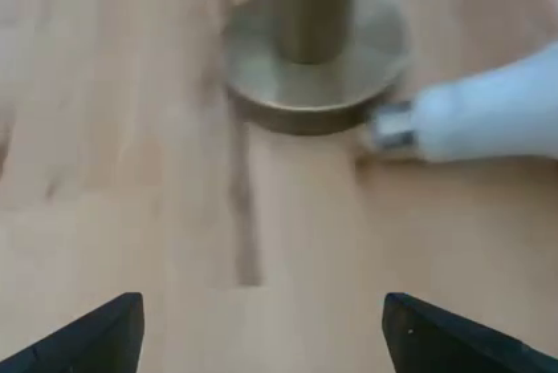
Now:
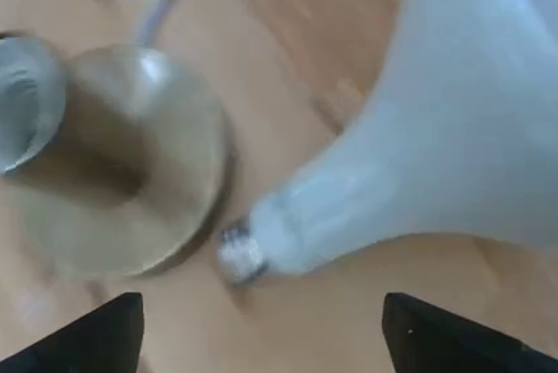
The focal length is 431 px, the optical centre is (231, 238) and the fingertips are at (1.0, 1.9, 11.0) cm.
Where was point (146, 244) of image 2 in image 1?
[306, 94]
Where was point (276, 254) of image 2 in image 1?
[425, 136]
